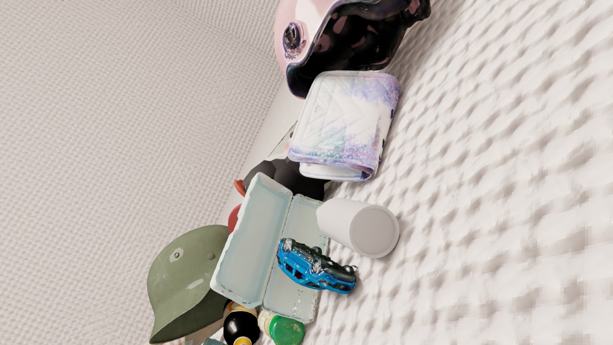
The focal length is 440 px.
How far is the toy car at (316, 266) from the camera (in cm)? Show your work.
Edge pixels: (276, 255), (356, 281)
Real size ~ 9.7 cm
Size in the image = sqrt((356 - 276)**2 + (281 - 255)**2) = 84 px
Distance = focal length * real size / size in the image = 440 * 9.7 / 84 = 50.8 cm
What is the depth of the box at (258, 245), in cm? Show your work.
Edge pixels: (297, 194), (251, 308)
Real size ~ 16.6 cm
Size in the image = sqrt((297 - 251)**2 + (308 - 194)**2) = 123 px
Distance = focal length * real size / size in the image = 440 * 16.6 / 123 = 59.4 cm
